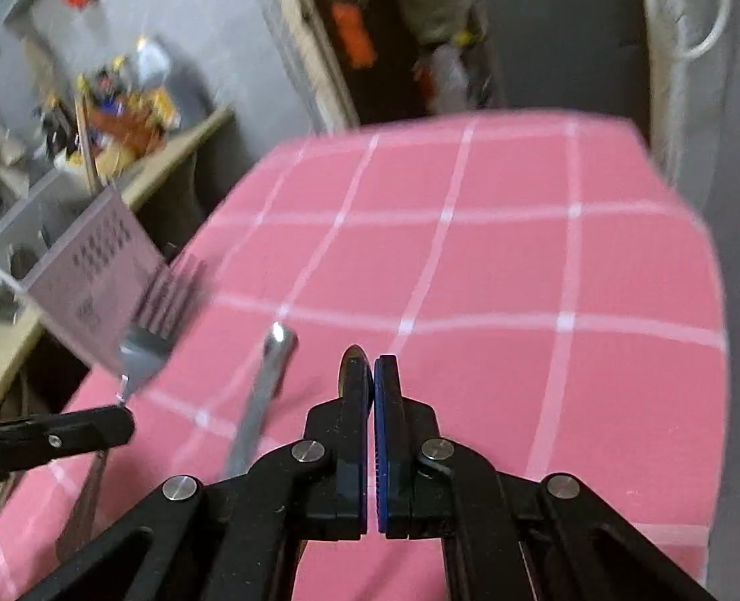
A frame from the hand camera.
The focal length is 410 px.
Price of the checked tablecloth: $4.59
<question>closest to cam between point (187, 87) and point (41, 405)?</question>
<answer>point (41, 405)</answer>
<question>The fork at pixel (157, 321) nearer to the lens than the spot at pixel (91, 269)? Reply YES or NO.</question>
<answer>NO</answer>
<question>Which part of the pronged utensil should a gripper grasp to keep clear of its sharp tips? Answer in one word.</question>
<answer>Handle</answer>
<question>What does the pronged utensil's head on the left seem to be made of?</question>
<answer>Shiny metal</answer>
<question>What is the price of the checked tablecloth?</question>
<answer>The checked tablecloth costs $4.59.</answer>
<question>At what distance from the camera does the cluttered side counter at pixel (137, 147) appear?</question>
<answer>around 0.755m</answer>
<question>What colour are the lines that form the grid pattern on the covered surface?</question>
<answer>White or very pale pink</answer>
